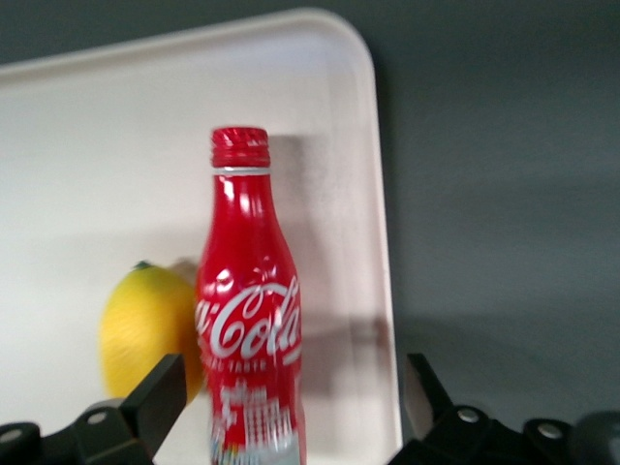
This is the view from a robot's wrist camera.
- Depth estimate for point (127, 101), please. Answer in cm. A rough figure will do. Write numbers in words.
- Twenty-two centimetres.
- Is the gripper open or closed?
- The gripper is open, with its two fingers spread apart.
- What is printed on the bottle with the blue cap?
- The cap is red; it says Coca-Cola.
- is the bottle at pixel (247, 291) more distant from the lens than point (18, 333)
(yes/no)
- No.
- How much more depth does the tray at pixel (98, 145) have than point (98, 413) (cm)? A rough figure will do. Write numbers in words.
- Thirteen centimetres.
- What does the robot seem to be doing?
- It seems to be picking up or placing items on a tray.
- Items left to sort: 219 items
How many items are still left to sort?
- There are 219 items left to sort.
